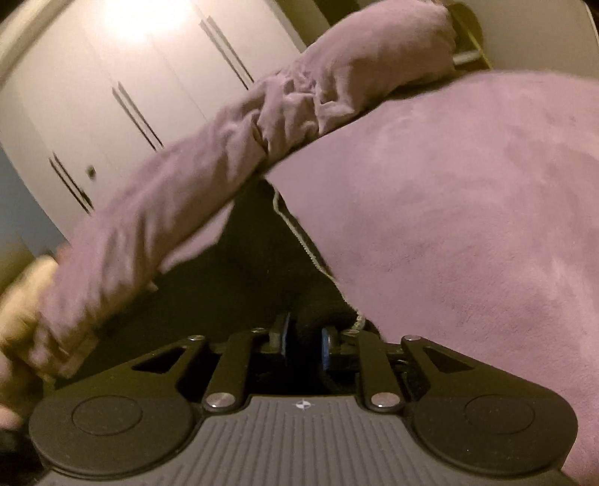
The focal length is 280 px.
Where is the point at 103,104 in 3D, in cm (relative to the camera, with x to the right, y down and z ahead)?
(-148.0, -108.9, 143.6)

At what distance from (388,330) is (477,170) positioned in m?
0.156

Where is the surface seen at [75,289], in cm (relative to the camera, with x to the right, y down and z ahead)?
(-48.0, 7.7, 43.7)

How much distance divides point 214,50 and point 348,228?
1.963 metres

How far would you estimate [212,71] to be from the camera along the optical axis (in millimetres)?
1560

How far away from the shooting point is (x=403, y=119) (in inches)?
13.24

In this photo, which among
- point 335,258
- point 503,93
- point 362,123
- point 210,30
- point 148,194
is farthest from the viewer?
point 210,30

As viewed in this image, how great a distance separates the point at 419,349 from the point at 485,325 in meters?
0.068

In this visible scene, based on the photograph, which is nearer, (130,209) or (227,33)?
(130,209)

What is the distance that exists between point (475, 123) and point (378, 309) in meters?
0.246

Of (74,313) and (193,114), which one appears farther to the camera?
(193,114)

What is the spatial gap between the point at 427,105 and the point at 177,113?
1863mm

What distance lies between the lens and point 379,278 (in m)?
0.183

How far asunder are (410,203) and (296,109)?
33.7cm

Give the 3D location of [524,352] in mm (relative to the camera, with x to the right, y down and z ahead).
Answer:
(102, 46, 93)

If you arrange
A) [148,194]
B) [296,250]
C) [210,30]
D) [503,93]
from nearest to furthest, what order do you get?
[296,250]
[503,93]
[148,194]
[210,30]

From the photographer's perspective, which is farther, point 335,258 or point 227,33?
point 227,33

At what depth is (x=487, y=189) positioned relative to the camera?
0.176 meters

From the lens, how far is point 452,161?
22.3 cm

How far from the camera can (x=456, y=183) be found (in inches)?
7.88

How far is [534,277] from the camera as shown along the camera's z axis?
0.113m

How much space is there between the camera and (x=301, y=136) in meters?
0.478

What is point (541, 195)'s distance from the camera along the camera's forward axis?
140 mm
